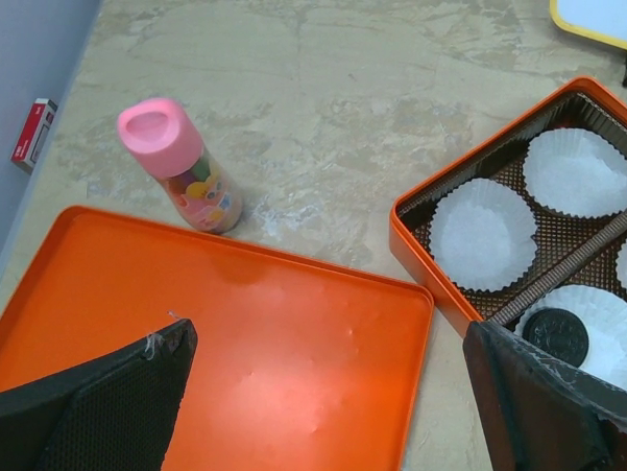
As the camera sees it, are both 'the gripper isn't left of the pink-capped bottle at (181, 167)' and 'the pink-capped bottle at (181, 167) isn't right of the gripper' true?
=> Yes.
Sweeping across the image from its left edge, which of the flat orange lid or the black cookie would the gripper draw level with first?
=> The flat orange lid.
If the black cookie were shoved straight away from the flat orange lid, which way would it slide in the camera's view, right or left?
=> Right.
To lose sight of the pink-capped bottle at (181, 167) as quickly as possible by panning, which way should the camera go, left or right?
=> Right.
